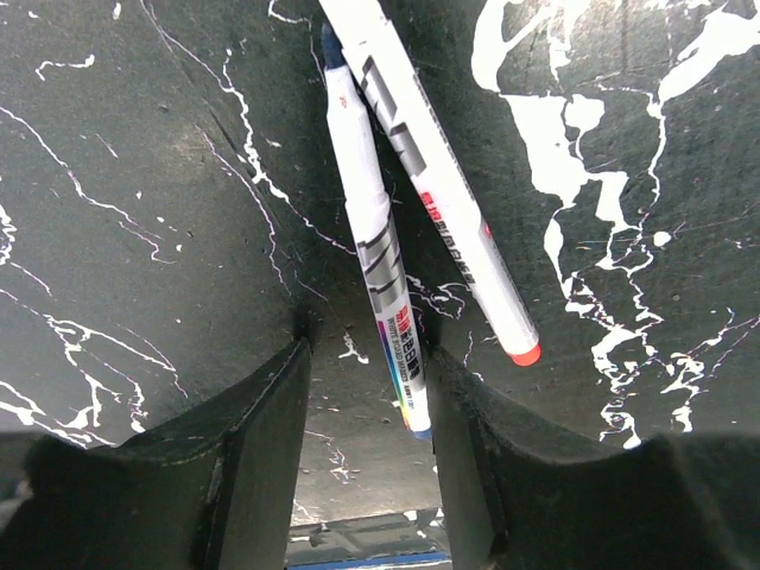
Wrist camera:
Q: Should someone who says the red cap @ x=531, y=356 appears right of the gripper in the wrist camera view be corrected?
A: No
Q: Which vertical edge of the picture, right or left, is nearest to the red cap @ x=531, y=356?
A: Right
